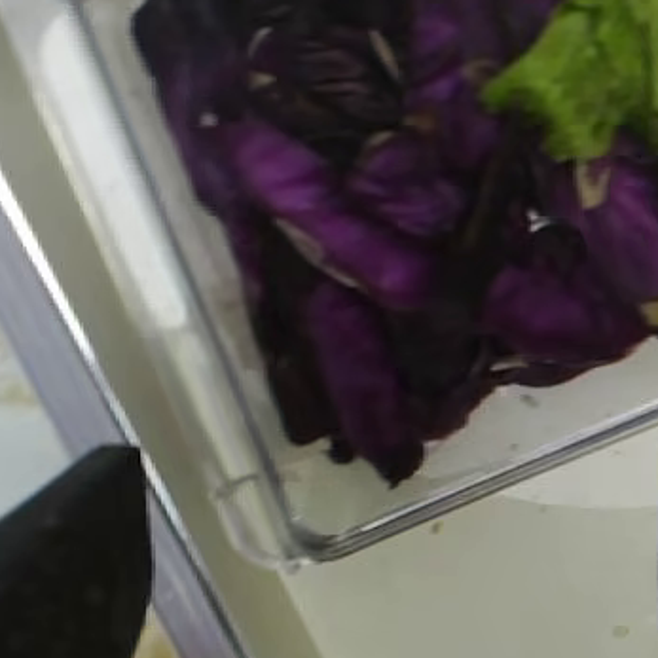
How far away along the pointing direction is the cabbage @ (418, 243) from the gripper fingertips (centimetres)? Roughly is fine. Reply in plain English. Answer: Around 8 centimetres to go.
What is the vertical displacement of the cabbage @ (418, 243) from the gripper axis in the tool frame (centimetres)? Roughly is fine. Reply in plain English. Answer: Move 1 centimetre up.
